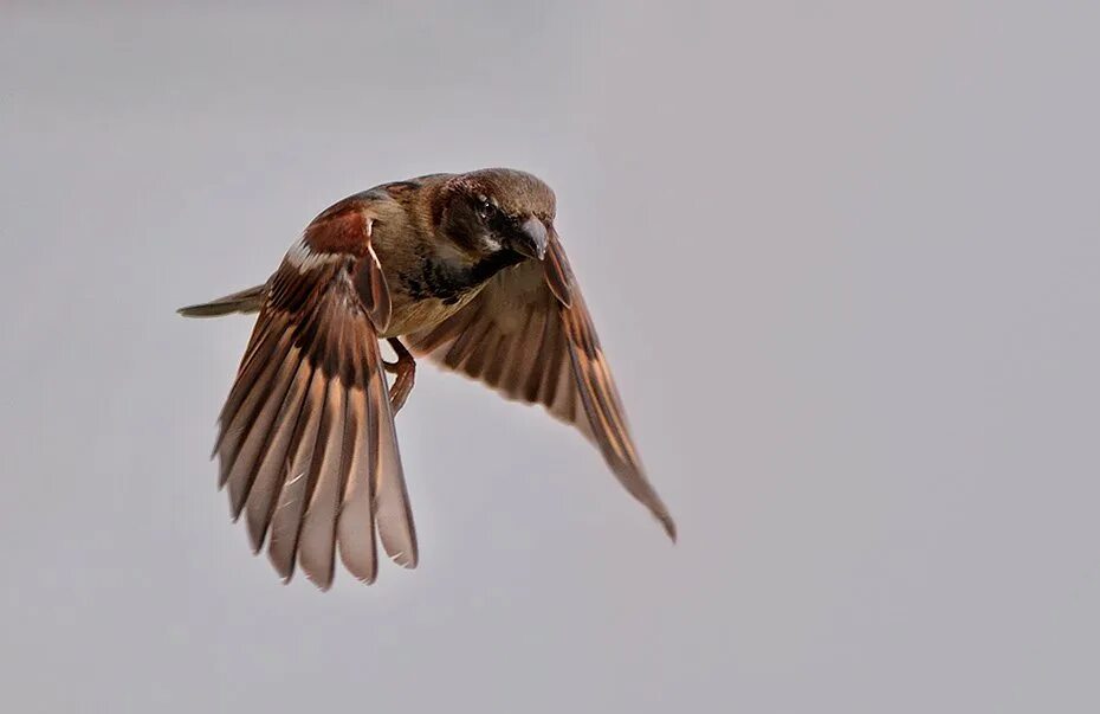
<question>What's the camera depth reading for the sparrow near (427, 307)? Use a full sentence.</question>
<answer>From the lens, the sparrow near (427, 307) is about 56.7 cm away.</answer>
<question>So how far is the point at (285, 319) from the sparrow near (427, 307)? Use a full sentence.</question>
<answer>A straight line from the point at (285, 319) to the sparrow near (427, 307) would be 4.0 cm long.</answer>
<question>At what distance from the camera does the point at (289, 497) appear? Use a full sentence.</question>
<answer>Along the camera's viewing axis, the point at (289, 497) is 48.3 cm out.</answer>
